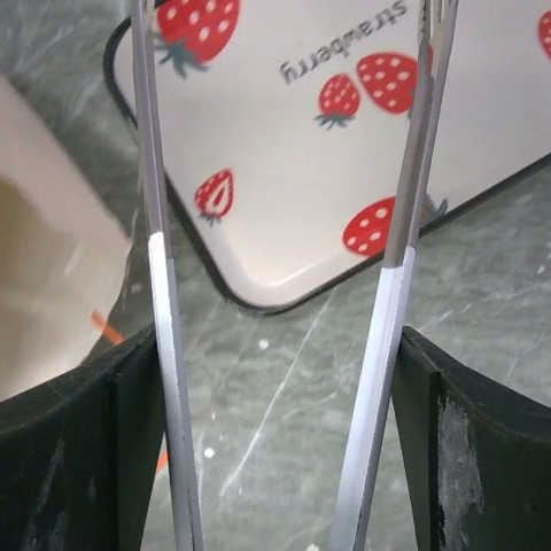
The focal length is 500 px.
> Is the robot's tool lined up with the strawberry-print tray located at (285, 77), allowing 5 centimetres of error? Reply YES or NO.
NO
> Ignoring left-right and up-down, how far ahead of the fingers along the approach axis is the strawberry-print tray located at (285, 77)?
29.0 centimetres
